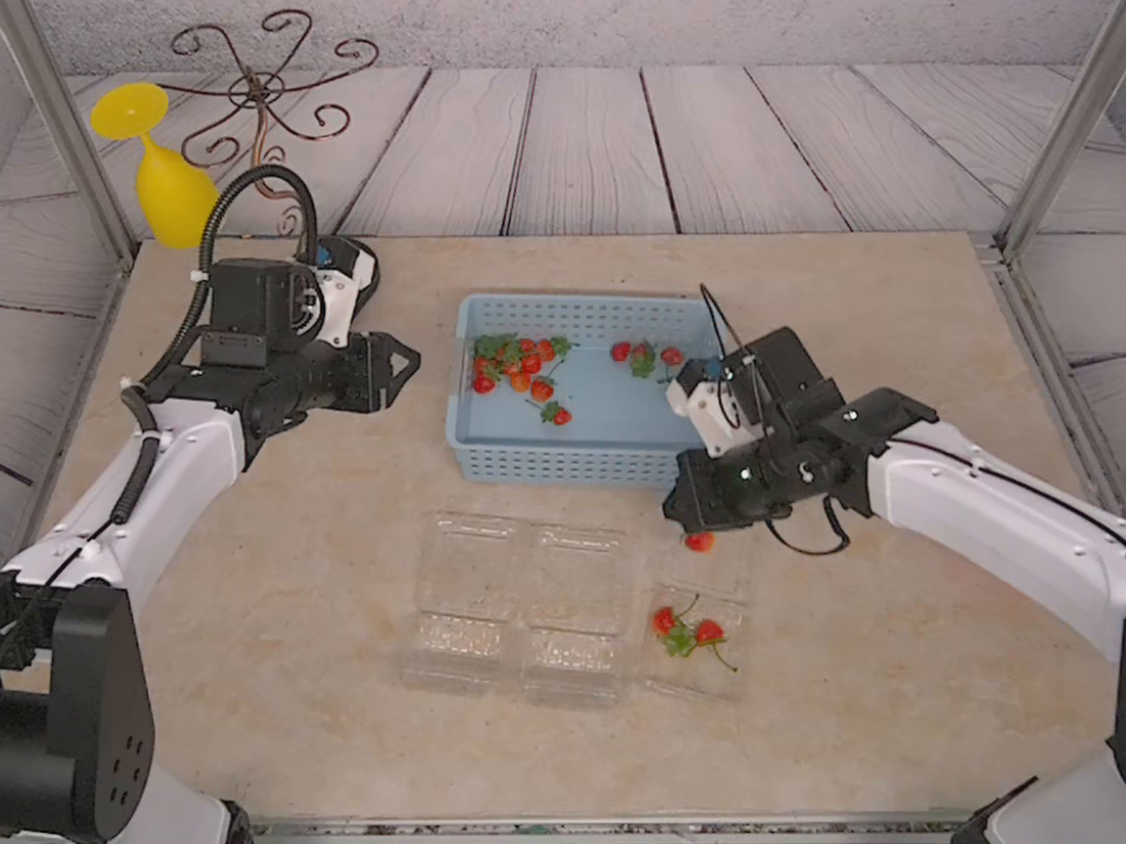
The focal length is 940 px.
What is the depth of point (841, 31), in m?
1.05
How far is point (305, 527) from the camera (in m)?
0.98
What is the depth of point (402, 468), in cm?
101.6
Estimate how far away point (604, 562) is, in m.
0.94
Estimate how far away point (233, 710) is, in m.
0.85
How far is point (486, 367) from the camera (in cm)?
108.2
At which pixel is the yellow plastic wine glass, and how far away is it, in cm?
(168, 189), 95.4 cm
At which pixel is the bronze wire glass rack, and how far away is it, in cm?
(262, 92), 93.9 cm
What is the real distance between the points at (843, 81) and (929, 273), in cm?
29.3
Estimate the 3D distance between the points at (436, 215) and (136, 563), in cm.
78.7
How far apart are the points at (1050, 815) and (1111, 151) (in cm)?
77.6
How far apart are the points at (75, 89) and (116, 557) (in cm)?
77.7
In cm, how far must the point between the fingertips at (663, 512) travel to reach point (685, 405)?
11.2
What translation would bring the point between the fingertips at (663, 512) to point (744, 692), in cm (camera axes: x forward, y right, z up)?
-1.8, 7.0, -15.9
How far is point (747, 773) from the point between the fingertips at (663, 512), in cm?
23.2
